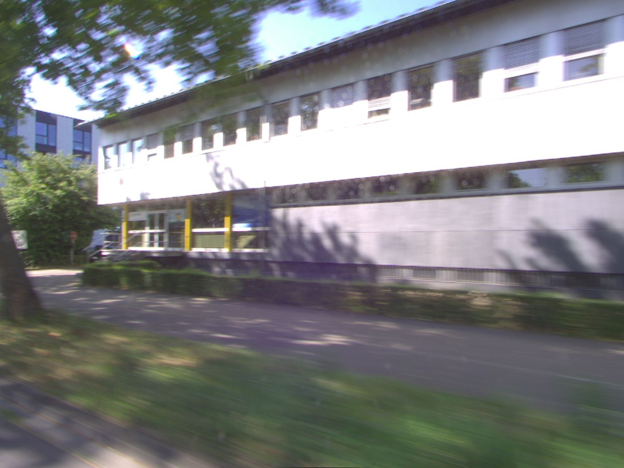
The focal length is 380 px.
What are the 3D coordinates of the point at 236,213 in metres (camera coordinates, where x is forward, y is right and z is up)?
(18.61, -3.64, 0.92)

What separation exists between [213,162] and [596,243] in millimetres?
15272

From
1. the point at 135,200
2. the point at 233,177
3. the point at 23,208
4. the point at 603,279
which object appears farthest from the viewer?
the point at 23,208

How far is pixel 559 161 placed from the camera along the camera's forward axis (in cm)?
1071

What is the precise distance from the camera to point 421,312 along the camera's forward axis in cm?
786

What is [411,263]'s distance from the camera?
520 inches

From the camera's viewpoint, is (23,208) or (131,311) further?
(23,208)

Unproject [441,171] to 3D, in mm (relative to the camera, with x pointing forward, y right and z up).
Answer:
(12461, 4240, 1972)

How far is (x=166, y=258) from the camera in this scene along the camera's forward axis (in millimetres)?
21155

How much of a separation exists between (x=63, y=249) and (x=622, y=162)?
3245 centimetres

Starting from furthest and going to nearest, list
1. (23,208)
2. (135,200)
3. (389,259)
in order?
(23,208), (135,200), (389,259)

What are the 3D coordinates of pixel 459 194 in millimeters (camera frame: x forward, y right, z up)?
(12384, 4812, 1251)

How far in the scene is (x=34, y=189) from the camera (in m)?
26.3

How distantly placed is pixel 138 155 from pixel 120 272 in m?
14.5

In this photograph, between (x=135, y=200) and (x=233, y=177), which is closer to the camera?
(x=233, y=177)

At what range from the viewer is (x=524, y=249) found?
11.2m

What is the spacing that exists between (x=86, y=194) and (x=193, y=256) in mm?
13129

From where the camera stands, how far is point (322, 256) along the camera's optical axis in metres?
15.3

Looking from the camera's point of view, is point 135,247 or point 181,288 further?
point 135,247

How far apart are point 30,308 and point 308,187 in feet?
35.3

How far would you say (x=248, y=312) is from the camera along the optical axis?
8924 millimetres

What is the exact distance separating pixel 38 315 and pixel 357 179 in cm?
1045

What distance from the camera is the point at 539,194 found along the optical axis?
36.2 ft
